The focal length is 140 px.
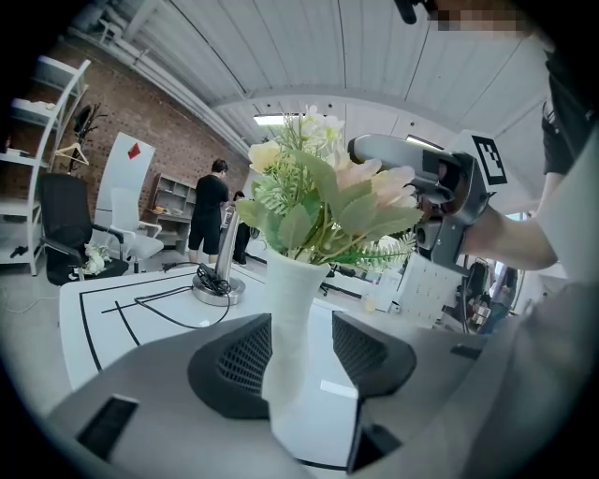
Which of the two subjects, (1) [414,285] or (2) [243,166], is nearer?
(1) [414,285]

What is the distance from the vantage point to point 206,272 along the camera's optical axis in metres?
0.31

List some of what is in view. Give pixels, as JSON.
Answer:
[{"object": "white vase", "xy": [288, 328]}]

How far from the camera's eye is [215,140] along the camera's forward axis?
92.10 inches

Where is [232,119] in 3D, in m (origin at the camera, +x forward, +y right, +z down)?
(2.207, -1.428, -2.544)

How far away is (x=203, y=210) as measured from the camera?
5.050 ft

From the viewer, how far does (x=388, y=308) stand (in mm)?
2401

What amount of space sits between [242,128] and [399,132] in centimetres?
305.1

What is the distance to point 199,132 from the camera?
1.93 meters

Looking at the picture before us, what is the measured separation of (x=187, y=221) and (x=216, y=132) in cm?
193.8

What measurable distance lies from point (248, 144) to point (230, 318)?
163.84 inches

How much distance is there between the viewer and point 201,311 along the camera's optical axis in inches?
9.96

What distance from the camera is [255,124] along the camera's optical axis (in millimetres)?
2338

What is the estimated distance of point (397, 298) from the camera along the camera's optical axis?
265.9 centimetres

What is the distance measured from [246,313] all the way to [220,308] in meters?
0.06

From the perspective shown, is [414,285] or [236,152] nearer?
[414,285]

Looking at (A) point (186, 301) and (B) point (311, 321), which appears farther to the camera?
(B) point (311, 321)

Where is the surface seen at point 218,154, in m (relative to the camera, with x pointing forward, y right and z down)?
(2.565, -1.830, -1.919)
